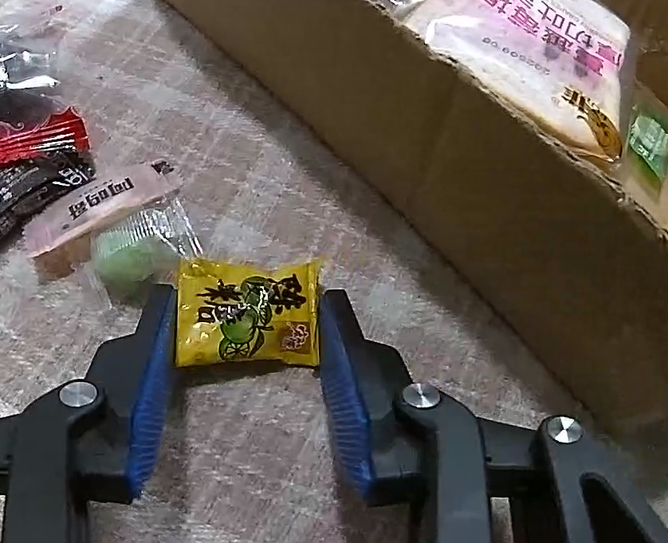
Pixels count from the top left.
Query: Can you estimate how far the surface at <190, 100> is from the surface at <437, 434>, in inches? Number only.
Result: 5
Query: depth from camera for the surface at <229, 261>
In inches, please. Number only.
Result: 5
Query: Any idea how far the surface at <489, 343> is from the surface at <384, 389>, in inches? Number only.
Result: 2
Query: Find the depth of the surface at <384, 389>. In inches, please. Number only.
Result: 4
